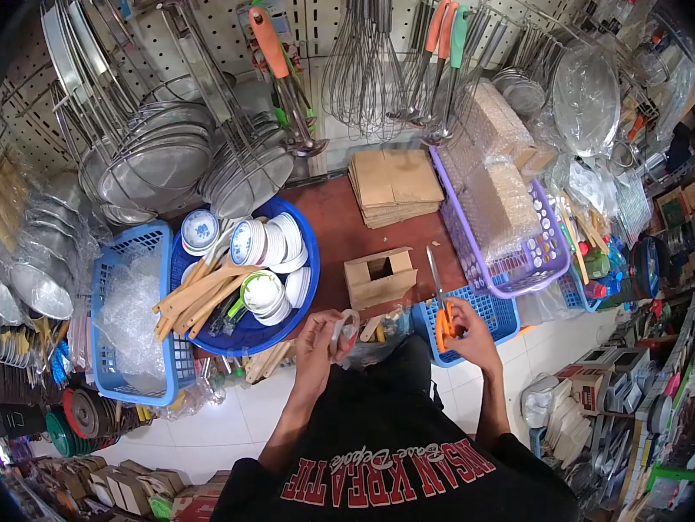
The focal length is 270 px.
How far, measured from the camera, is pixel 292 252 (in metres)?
0.52

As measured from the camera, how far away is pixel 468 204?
1.813ft

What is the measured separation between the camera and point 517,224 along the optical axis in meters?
0.41

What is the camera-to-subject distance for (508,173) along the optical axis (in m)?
0.44

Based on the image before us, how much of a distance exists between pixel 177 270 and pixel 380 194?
19.89 inches

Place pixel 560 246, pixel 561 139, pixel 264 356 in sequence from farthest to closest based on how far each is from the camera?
1. pixel 264 356
2. pixel 560 246
3. pixel 561 139

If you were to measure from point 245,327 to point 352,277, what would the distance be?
10.75 inches

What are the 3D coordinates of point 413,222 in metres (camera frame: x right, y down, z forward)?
(0.176, -0.103, 0.695)

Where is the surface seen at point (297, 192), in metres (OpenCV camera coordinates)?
(-0.138, -0.192, 0.720)

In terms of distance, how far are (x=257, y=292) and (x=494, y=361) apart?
474 mm

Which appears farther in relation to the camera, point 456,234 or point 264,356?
point 264,356

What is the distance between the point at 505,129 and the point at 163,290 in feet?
2.42

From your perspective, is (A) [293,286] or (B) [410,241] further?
(B) [410,241]

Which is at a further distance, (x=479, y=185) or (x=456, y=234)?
(x=456, y=234)

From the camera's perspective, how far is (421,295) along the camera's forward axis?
645mm

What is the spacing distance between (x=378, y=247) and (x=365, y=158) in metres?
0.23

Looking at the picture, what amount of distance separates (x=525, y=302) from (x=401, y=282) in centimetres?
91.4

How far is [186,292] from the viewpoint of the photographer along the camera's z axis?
439 millimetres

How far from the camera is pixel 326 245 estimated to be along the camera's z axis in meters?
0.70

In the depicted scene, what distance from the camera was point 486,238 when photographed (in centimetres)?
51.5

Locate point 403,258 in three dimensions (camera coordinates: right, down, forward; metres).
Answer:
(0.113, -0.006, 0.533)

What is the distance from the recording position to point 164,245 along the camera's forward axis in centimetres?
47.7

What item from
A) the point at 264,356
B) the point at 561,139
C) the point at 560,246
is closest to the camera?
the point at 561,139
